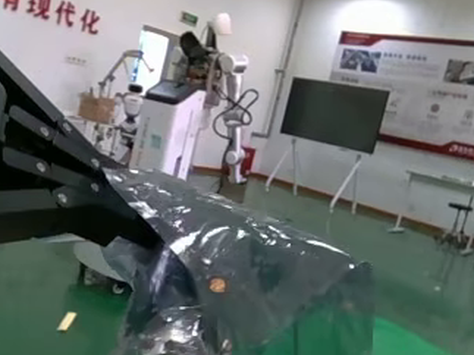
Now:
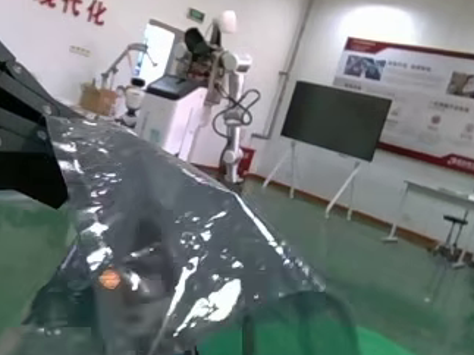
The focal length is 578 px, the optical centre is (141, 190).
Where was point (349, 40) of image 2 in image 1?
[343, 34]
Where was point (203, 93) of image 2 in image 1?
[201, 96]
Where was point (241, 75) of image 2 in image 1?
[238, 76]
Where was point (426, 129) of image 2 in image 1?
[425, 118]
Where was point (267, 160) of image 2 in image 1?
[269, 158]
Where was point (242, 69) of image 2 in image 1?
[239, 70]
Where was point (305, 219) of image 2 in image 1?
[312, 216]
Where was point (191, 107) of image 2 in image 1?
[191, 111]
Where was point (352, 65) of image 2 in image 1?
[348, 58]
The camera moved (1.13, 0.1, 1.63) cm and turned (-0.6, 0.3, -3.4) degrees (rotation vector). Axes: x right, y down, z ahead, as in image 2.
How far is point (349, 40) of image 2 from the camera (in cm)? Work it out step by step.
Same point in image 1: (343, 34)
Lens distortion: small
With the camera's turn undone = (343, 34) rotated by (0.6, -0.3, 3.4) degrees = (349, 40)
Shift in x = 349 - 349 = 0 px, too small to triangulate
Depth by eye ≈ 801.2 cm
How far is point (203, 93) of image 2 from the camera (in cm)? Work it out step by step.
Same point in image 1: (201, 96)
Lens distortion: small
With the camera's turn undone = (201, 96) rotated by (0.6, -0.3, 3.4) degrees = (204, 93)
Shift in x = 204 - 203 = 1 px, too small to triangulate
Depth by eye ≈ 316.3 cm
